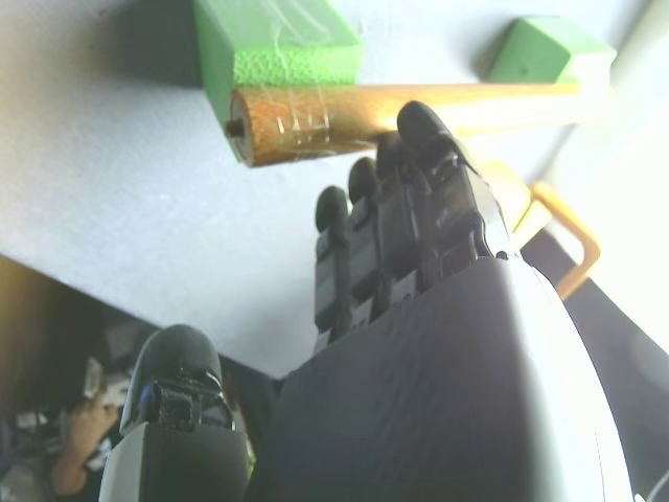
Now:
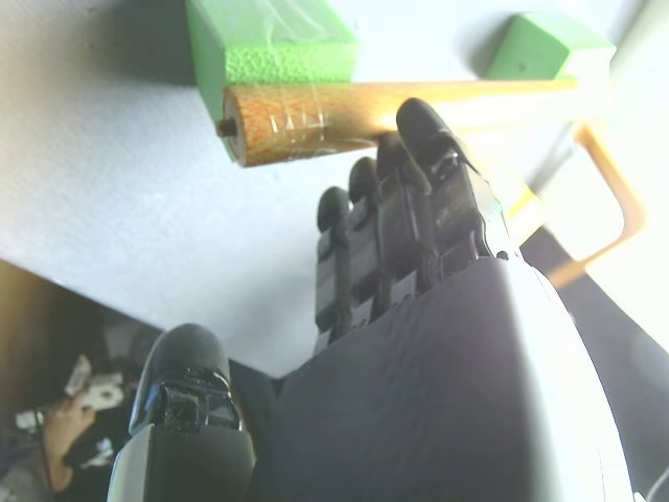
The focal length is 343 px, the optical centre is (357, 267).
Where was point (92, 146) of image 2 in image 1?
[100, 147]
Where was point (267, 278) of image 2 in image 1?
[269, 279]
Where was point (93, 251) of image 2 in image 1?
[99, 251]
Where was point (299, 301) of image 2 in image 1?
[301, 303]
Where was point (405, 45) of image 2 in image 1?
[408, 49]
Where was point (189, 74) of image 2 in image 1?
[196, 77]
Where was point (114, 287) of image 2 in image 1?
[118, 286]
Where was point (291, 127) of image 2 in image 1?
[297, 128]
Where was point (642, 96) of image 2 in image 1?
[643, 100]
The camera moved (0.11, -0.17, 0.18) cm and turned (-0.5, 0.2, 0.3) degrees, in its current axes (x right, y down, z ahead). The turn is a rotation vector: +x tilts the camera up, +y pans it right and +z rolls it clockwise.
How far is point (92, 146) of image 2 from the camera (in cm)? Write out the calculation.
In image 1: (100, 147)
Lens distortion: small
Corrected for the turn = (100, 147) rotated by (0.5, -0.2, -0.3) degrees = (97, 145)
Parallax in x = 97 - 92 = 5 px, too small to triangulate
Depth: about 18.8 cm
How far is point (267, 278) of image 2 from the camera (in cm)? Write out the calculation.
In image 1: (269, 279)
Lens distortion: small
Corrected for the turn = (269, 279) rotated by (0.5, -0.2, -0.3) degrees = (268, 276)
Parallax in y = 276 - 278 = -2 px, too small to triangulate
Depth: about 39.5 cm
